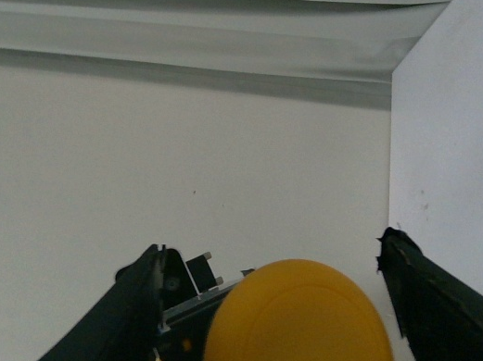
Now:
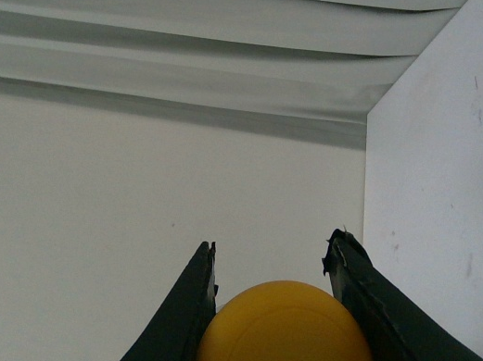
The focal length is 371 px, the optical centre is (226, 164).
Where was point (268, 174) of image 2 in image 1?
[289, 138]
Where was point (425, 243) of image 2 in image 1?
[459, 200]
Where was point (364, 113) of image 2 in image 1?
[389, 71]
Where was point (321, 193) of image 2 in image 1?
[344, 156]
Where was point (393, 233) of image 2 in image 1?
[422, 193]
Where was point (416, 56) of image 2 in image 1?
[448, 2]
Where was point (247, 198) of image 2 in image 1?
[269, 164]
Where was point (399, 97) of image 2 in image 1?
[427, 50]
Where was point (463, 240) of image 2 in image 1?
out of view
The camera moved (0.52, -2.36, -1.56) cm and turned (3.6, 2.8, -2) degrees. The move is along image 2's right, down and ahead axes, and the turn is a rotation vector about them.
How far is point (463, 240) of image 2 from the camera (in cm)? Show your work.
Match in image 1: out of view, so can't triangulate
Depth by eye ≈ 46.5 cm
